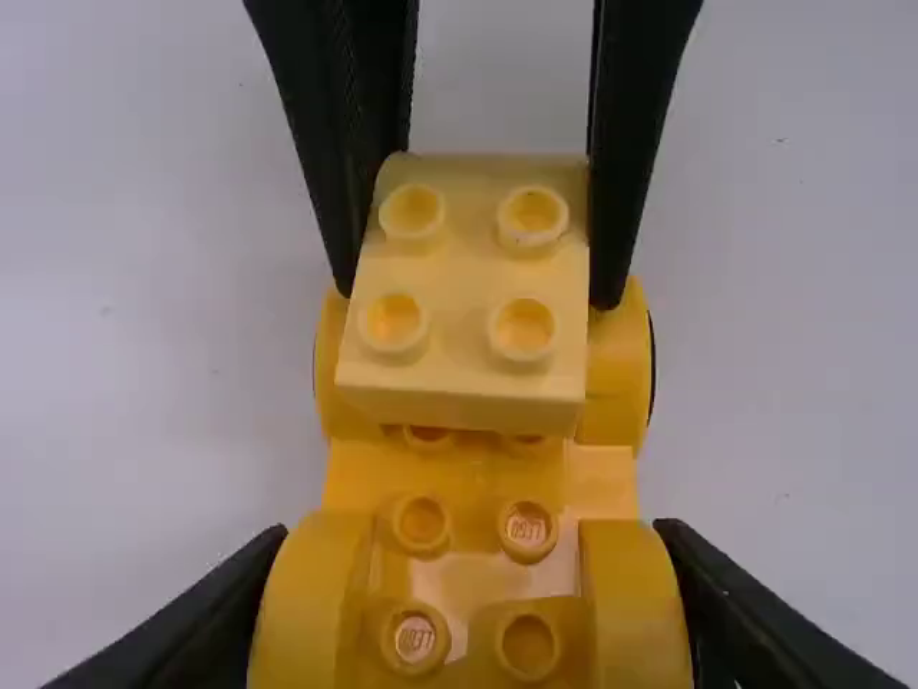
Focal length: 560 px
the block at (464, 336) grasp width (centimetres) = 3.3
